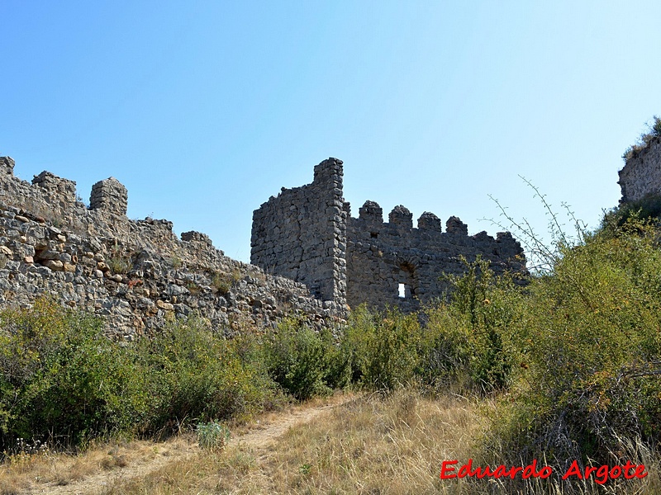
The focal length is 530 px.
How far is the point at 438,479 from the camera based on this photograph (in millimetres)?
4117

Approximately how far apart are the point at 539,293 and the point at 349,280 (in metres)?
10.1

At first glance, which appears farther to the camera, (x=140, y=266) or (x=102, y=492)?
(x=140, y=266)

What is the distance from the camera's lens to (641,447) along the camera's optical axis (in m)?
3.46

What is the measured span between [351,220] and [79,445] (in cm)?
1188

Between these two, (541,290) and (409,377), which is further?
(409,377)

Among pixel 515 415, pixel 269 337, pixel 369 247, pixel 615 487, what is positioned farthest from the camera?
pixel 369 247

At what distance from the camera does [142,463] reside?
534 centimetres

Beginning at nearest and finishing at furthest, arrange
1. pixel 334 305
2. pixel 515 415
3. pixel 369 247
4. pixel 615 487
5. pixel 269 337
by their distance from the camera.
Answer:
1. pixel 615 487
2. pixel 515 415
3. pixel 269 337
4. pixel 334 305
5. pixel 369 247

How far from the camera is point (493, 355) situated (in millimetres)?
6652

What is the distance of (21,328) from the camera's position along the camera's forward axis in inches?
233

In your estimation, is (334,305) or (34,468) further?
(334,305)

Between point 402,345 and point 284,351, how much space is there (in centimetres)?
201

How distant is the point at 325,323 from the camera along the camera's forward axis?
11891 mm

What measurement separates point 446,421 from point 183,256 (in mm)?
7602

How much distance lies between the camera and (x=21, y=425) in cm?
533

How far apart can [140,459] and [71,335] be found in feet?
5.62

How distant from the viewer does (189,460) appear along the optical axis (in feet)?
17.2

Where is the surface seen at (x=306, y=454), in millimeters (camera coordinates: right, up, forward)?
(-250, -2136, 5414)

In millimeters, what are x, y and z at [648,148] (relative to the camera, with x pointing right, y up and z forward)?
(13484, 4191, 22359)

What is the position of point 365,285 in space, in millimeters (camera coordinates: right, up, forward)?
(1060, -1135, 15906)

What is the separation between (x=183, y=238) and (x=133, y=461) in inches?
279

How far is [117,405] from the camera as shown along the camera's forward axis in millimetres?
5762
